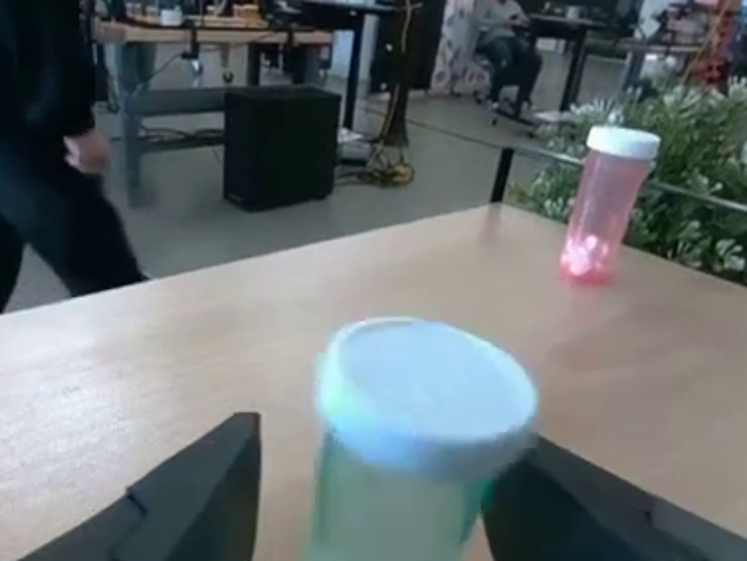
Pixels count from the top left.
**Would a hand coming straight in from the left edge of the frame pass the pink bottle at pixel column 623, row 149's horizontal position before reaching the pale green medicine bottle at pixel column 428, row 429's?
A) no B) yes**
A) no

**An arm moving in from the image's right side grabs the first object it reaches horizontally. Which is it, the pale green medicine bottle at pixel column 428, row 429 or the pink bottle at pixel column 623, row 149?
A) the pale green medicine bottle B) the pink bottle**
B) the pink bottle

